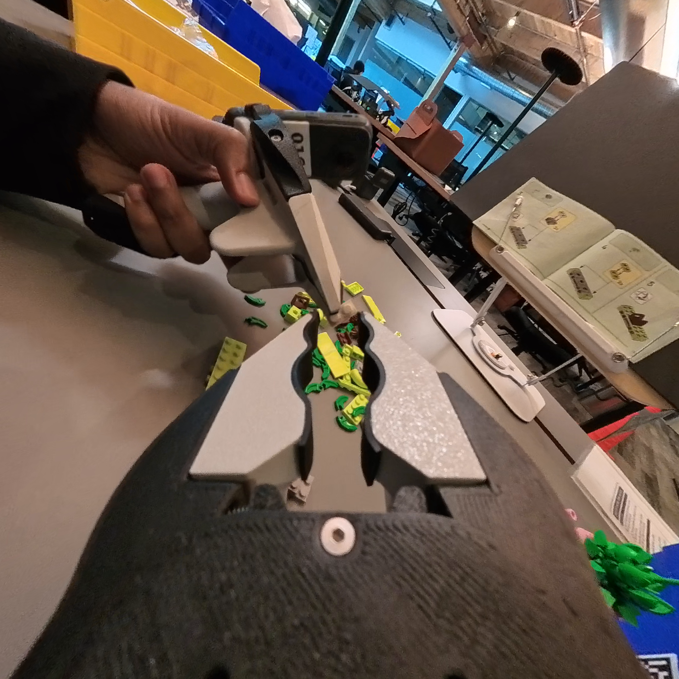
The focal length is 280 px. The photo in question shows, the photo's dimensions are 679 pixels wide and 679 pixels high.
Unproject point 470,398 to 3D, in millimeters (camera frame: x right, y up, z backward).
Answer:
(39, -17, -84)

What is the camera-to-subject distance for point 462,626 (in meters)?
0.04

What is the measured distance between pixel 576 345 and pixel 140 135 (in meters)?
0.47

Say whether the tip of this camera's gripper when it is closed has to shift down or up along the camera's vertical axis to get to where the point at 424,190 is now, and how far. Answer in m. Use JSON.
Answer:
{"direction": "up", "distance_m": 1.036}

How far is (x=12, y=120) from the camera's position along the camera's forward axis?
0.519 ft

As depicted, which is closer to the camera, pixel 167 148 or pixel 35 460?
pixel 35 460

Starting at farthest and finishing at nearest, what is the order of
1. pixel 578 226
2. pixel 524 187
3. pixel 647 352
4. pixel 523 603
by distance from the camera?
1. pixel 524 187
2. pixel 578 226
3. pixel 647 352
4. pixel 523 603

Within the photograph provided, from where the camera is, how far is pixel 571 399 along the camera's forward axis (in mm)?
3083

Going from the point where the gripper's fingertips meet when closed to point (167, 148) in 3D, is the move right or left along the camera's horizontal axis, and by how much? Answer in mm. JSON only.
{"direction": "left", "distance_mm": 101}

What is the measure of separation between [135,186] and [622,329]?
1.589 feet

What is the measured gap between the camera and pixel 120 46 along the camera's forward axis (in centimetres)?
32.3

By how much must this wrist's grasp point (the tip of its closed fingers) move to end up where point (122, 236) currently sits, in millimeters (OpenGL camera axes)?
(-132, 48, -21)

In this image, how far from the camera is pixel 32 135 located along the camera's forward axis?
164 mm

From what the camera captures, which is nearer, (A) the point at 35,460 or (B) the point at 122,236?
(A) the point at 35,460

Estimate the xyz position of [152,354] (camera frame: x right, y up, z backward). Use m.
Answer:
(-0.117, -0.009, -0.179)

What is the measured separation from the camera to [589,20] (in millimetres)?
3881

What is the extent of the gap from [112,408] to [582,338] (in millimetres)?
461

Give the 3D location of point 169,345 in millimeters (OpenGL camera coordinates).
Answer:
(-113, -4, -189)

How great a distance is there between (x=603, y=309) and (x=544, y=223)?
0.457 feet

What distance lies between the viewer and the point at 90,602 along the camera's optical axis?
0.149 ft

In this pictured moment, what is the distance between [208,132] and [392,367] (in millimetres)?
165

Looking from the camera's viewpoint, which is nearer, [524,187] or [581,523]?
[581,523]

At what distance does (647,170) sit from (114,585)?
23.05 inches

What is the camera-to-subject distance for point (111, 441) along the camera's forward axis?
0.14 m

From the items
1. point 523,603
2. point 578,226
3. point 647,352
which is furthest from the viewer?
point 578,226

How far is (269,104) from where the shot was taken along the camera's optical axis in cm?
42.9

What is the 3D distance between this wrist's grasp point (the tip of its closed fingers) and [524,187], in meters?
0.44
